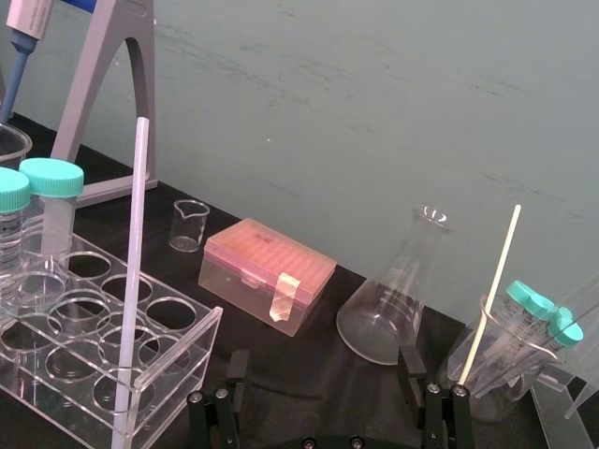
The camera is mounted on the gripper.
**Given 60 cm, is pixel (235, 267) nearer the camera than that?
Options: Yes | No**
Yes

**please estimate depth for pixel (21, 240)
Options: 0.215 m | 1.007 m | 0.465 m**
0.215 m

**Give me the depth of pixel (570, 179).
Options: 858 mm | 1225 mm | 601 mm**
601 mm

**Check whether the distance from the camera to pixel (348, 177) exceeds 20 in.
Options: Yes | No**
Yes

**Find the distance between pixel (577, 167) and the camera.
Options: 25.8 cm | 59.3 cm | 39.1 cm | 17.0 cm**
59.3 cm

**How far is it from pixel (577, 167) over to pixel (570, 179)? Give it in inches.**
0.8 in.

